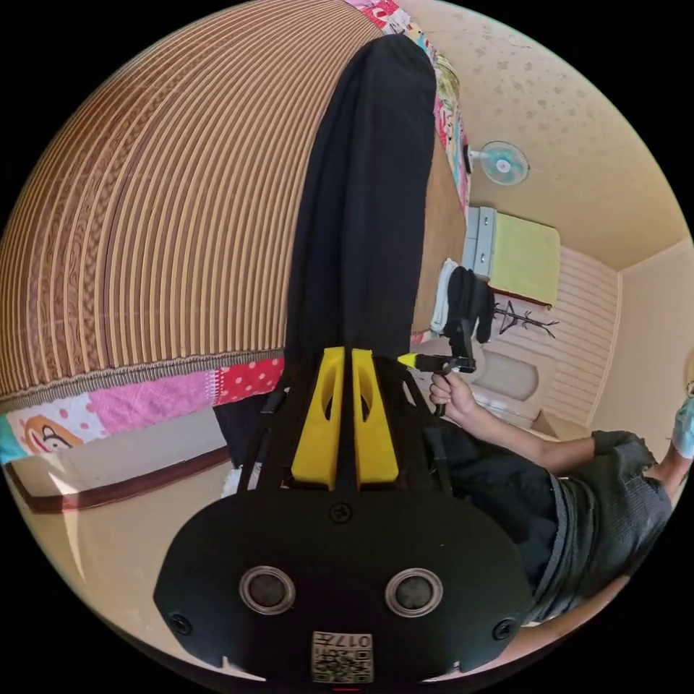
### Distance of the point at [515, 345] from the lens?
The point at [515, 345] appears at a camera distance of 97.5 inches.

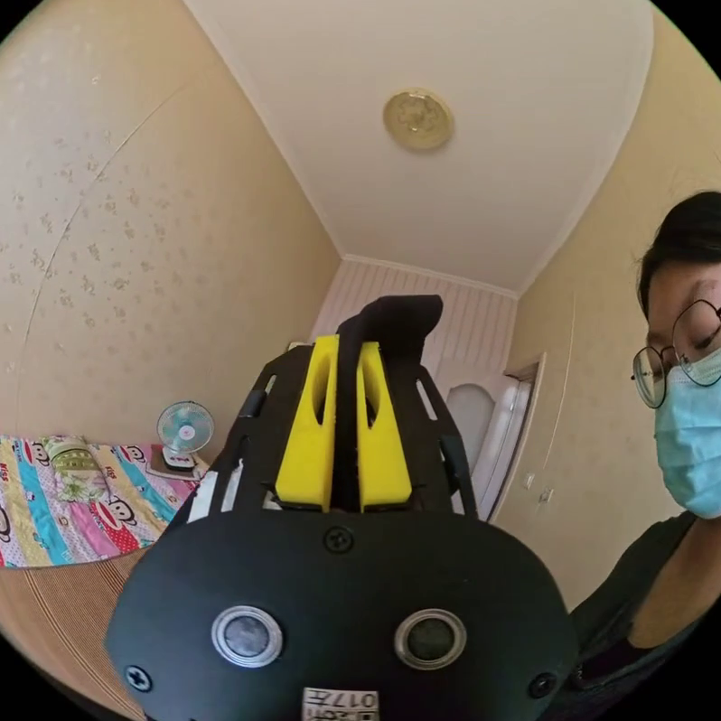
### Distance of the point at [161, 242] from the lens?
The point at [161, 242] appears at a camera distance of 44.1 inches.

